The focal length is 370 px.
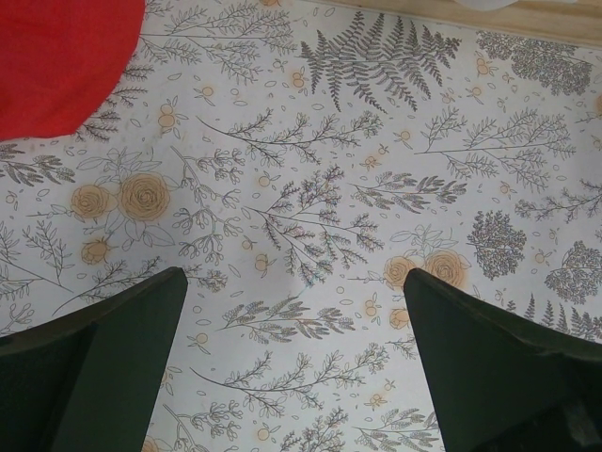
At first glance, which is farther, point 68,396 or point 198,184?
point 198,184

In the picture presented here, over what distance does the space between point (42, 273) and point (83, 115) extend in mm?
125

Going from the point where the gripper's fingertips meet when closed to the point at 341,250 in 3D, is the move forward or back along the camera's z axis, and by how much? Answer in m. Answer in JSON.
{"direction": "forward", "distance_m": 0.161}

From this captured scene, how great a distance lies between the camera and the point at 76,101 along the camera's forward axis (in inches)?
10.76

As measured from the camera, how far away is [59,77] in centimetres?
26.2

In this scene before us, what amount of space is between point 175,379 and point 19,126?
0.722ft

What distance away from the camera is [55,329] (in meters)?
0.09

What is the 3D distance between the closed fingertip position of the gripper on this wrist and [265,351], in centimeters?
16.5

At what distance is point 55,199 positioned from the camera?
0.916 ft

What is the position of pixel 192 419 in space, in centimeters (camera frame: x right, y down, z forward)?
(-8.5, 14.5, 27.9)

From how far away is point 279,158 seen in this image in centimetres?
31.0

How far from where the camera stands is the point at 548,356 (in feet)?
0.21

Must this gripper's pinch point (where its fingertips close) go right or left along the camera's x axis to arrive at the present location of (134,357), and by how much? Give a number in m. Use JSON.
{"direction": "left", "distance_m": 0.045}

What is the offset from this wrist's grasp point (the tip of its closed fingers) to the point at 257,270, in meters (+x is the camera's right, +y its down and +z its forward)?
(-0.034, 0.013, 0.148)

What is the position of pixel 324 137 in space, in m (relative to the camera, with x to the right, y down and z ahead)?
(0.019, -0.082, 0.318)

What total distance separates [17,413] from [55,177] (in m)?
0.27

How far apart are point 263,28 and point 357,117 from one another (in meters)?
0.11

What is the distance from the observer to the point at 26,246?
0.895 ft

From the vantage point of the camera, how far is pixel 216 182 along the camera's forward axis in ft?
0.98

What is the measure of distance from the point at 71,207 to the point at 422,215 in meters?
0.29

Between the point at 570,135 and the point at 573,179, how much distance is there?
0.147ft

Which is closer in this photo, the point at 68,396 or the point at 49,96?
the point at 68,396

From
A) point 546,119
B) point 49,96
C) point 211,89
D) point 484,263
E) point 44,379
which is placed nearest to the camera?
point 44,379

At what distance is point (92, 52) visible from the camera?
27.1 cm

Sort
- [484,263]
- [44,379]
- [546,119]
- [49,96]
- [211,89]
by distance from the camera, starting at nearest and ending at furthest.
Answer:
[44,379]
[49,96]
[211,89]
[484,263]
[546,119]

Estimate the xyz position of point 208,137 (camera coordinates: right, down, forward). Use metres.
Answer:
(-0.079, -0.078, 0.303)
